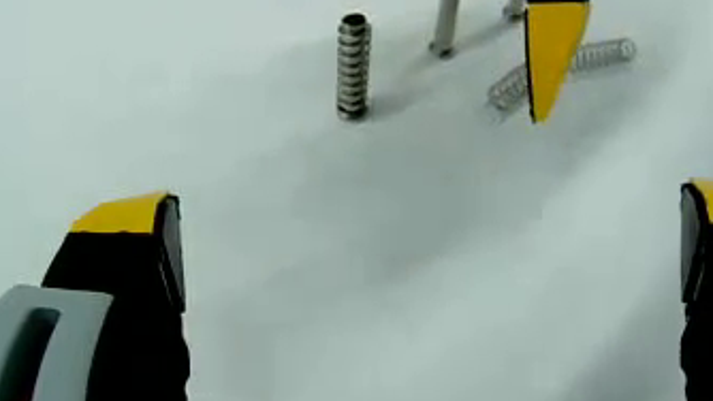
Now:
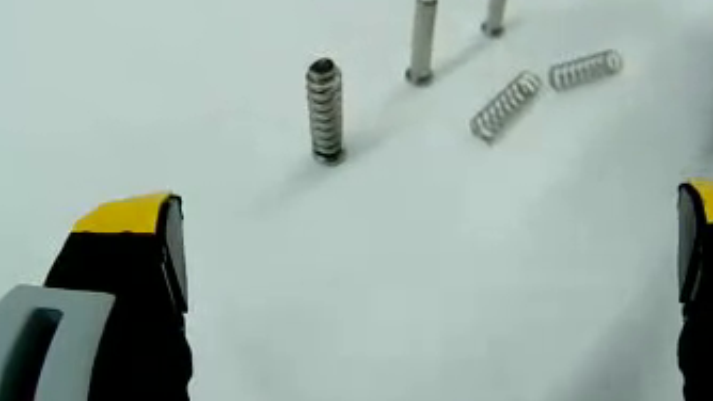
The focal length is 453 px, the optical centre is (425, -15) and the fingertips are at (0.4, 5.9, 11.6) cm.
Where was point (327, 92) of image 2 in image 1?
[357, 45]
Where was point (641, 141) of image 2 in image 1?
[651, 125]
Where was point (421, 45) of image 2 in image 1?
[445, 19]
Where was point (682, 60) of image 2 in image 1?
[693, 55]
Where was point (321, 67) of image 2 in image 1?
[353, 20]
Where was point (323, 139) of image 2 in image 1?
[348, 94]
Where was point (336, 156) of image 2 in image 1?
[359, 114]
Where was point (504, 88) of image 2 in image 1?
[522, 64]
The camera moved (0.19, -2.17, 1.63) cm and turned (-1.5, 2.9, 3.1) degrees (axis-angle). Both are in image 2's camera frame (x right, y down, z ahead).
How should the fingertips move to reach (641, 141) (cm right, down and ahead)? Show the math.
Match in image 1: (651, 125)
Lens distortion: too large to triangulate
Depth by eye ≈ 23.2 cm
Right of the camera ≈ 12.6 cm
Down from the camera ≈ 9.1 cm
Offset = (right, down, depth) - fingertips = (12.6, 9.1, 23.2) - (0.4, 5.9, 11.6) = (12.2, 3.2, 11.6) cm
Would the fingertips close on that exact spot? no
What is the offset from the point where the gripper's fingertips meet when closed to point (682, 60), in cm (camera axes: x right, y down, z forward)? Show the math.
Match in image 1: (693, 55)
Lens distortion: too large to triangulate
Depth by eye ≈ 30.2 cm
Right of the camera ≈ 19.5 cm
Down from the camera ≈ 5.7 cm
Offset = (right, down, depth) - fingertips = (19.5, 5.7, 30.2) - (0.4, 5.9, 11.6) = (19.1, -0.2, 18.6) cm
Would the fingertips close on that exact spot? no
